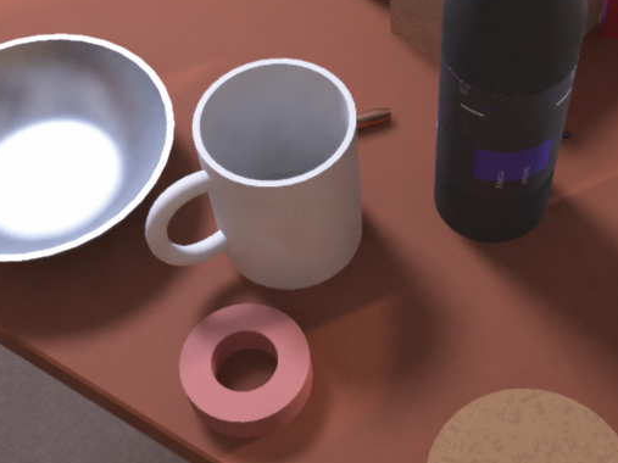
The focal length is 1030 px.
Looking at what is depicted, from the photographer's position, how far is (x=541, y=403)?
47.5 cm

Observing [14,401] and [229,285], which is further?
[14,401]

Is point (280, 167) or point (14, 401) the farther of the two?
point (14, 401)

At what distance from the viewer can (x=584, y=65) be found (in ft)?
1.939

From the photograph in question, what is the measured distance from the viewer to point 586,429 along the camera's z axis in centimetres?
46.6

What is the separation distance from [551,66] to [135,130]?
24.7 cm

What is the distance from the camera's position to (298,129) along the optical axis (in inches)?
20.81

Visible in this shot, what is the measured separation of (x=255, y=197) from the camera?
458 mm

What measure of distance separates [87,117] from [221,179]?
162mm

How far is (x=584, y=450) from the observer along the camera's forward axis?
1.512 feet

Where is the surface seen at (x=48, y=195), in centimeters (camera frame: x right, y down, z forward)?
(-14.2, -2.0, 56.3)

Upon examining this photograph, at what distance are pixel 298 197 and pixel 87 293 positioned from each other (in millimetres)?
140

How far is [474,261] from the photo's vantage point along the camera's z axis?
0.524m

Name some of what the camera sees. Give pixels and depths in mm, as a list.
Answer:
- mug [272,144]: 538 mm
- bowl [44,146]: 582 mm

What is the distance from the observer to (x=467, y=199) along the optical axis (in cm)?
50.5

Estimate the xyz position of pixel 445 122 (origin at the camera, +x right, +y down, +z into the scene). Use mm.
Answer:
(63, -51, 476)

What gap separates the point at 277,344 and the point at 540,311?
132 mm
